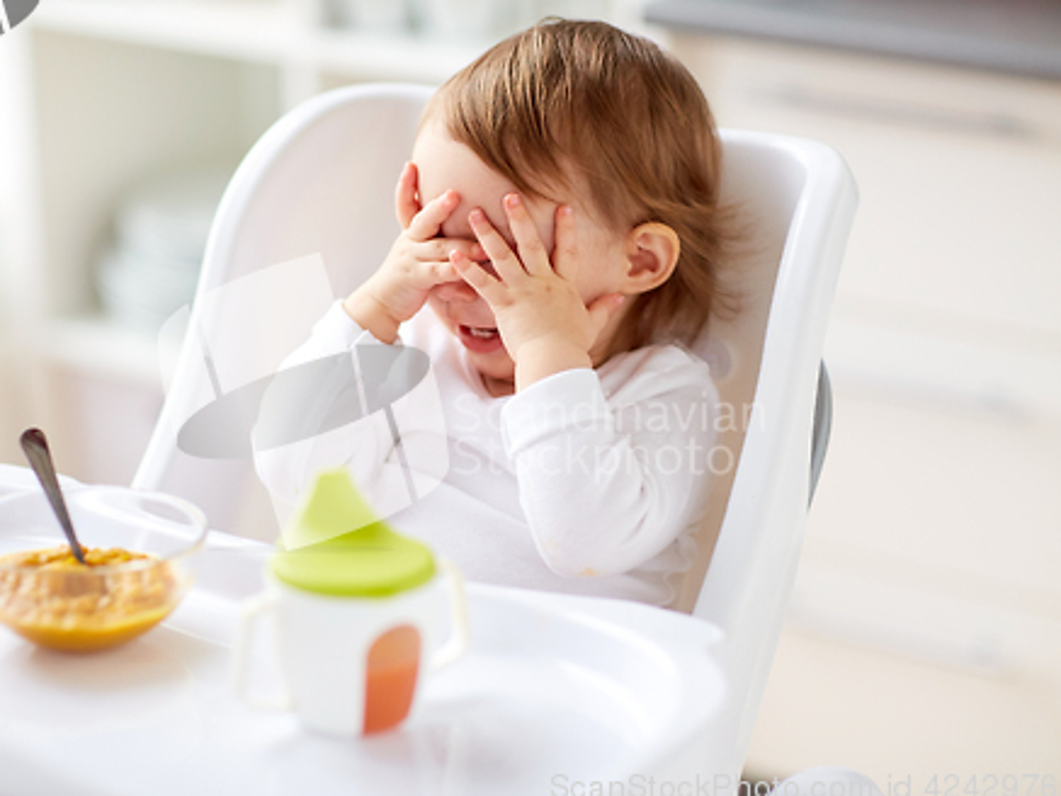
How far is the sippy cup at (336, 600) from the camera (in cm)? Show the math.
Opposite edges: (362, 496), (246, 701)
Real size across the line of sight ≈ 10.1 cm
Apparent size = sqrt((362 - 246)^2 + (701 - 496)^2) = 236 px
Focal length ≈ 3270 px
Distance = focal length * real size / apparent size = 3270 * 10.1 / 236 = 139.9 cm
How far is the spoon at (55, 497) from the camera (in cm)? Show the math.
Opposite edges: (27, 428), (82, 564)
Real size across the line of sight ≈ 7.0 cm
Apparent size = sqrt((82 - 27)^2 + (564 - 428)^2) = 147 px
Distance = focal length * real size / apparent size = 3270 * 7.0 / 147 = 155.7 cm
